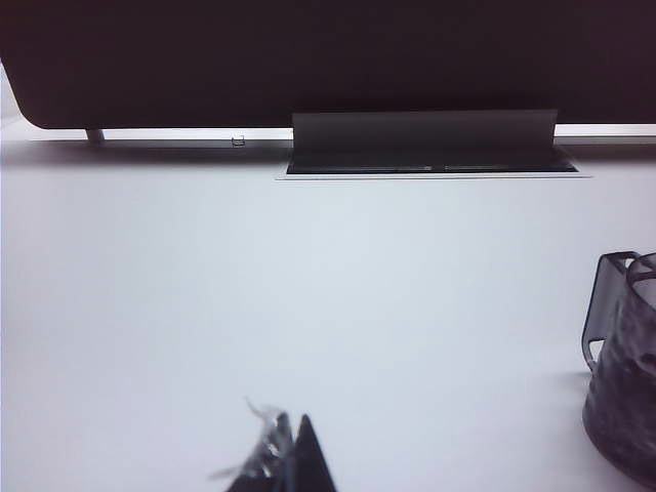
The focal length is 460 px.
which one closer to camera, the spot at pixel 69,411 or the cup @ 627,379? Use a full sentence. Measured from the camera, the closer of the spot at pixel 69,411 and the cup @ 627,379 is the cup @ 627,379.
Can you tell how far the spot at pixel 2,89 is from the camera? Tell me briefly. The spot at pixel 2,89 is at a depth of 80.1cm.
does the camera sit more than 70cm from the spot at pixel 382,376 No
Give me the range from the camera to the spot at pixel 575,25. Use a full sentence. The z-distance from the camera to the spot at pixel 575,25 is 59.9cm.
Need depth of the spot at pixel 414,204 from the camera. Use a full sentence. In this image, the depth of the spot at pixel 414,204 is roughly 52.3cm.
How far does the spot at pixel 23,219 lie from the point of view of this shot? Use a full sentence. The spot at pixel 23,219 lies at roughly 51.1cm from the camera.
